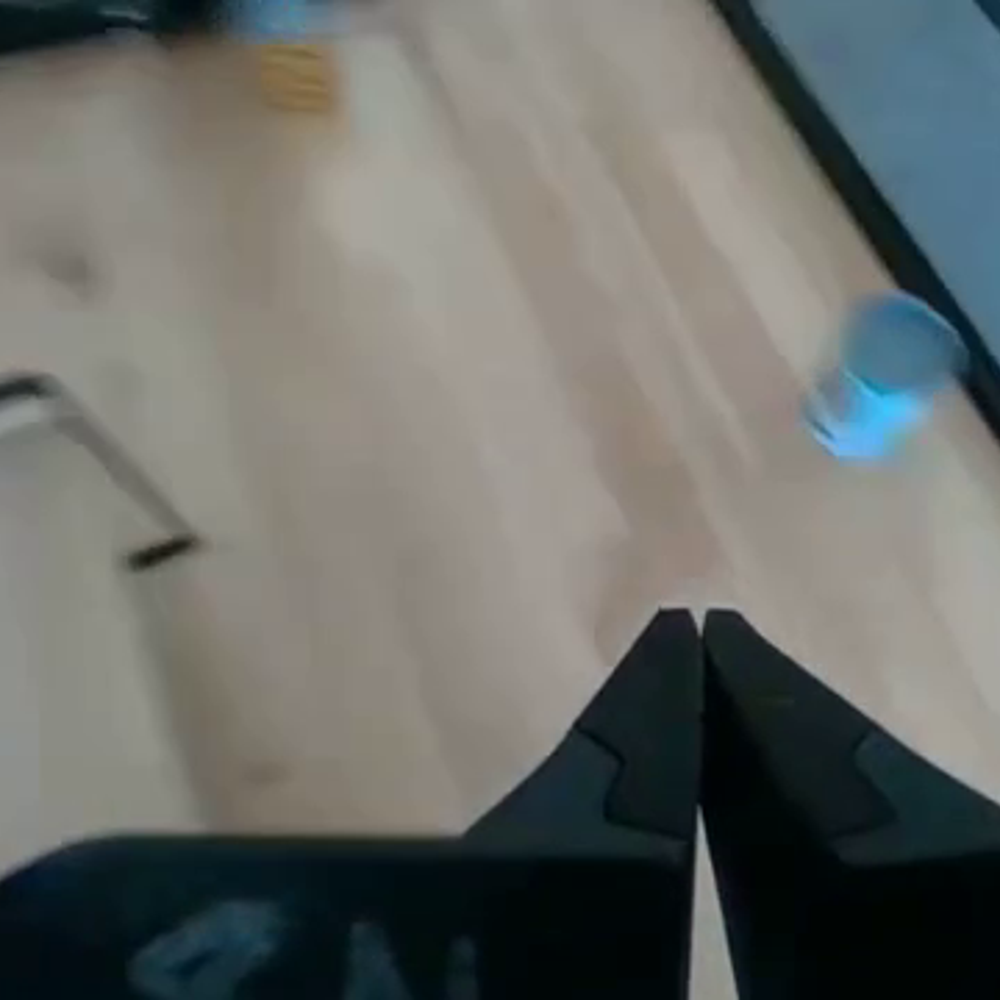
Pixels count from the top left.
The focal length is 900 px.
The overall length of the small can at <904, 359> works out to 3.9 inches.
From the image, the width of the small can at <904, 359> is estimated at 2.5 inches.
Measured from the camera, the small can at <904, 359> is 19.4 inches away.
